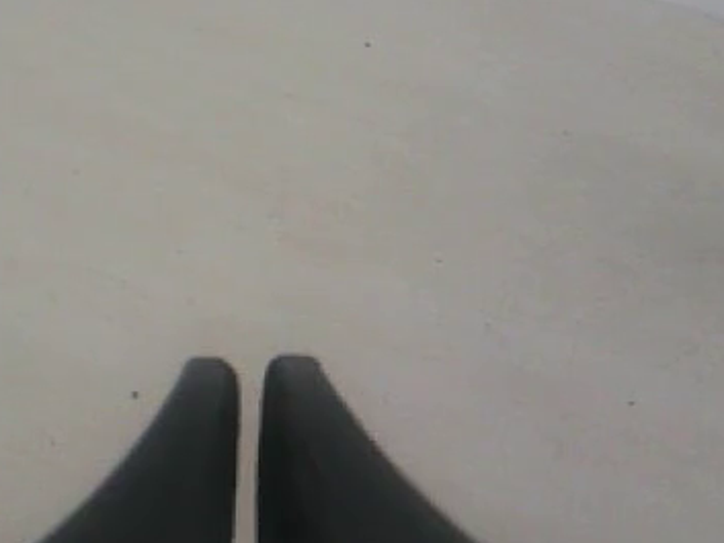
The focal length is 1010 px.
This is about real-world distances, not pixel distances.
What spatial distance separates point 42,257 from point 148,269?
0.04m

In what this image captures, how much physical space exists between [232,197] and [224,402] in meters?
0.30

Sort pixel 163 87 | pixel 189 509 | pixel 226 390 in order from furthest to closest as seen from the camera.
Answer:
pixel 163 87 → pixel 226 390 → pixel 189 509

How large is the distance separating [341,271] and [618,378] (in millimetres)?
108

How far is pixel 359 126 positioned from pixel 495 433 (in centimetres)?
17.5

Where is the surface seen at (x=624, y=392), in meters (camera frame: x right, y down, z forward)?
(0.094, 0.043, 0.384)

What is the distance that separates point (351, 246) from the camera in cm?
40.1

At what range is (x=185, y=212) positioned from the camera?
38.7 cm

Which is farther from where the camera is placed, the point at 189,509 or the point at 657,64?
the point at 657,64

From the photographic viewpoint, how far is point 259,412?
0.399 feet

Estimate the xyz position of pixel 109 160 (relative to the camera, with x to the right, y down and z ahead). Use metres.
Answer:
(-0.101, -0.044, 0.397)

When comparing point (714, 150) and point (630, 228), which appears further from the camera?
point (714, 150)

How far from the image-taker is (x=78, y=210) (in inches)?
14.58

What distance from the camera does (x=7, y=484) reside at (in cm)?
28.0

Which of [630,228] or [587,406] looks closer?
[587,406]

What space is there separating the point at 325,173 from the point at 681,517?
0.618 ft

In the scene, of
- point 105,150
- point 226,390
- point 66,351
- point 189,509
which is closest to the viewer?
point 189,509

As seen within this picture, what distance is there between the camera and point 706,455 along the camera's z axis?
1.219 feet

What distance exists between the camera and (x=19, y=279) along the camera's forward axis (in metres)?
0.34

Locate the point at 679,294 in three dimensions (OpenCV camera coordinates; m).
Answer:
(0.131, 0.009, 0.439)

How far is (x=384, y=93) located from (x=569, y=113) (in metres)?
0.10

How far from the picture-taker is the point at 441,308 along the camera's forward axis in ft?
1.27

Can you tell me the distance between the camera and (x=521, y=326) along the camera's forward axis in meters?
0.39
